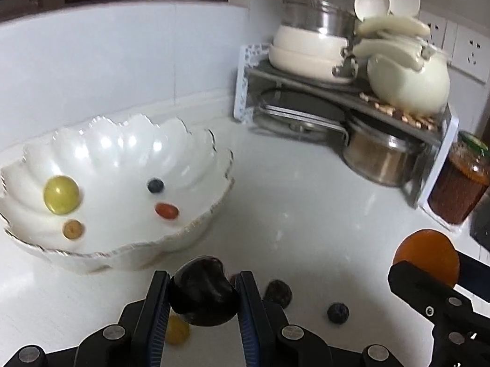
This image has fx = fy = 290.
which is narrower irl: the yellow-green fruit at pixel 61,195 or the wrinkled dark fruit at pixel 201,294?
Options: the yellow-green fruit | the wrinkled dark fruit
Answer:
the wrinkled dark fruit
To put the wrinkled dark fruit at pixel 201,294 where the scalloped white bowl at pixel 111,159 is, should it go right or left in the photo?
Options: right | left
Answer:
left
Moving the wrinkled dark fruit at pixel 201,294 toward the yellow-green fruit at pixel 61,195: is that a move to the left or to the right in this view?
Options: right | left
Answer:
left
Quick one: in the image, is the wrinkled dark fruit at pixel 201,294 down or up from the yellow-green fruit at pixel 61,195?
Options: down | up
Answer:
down
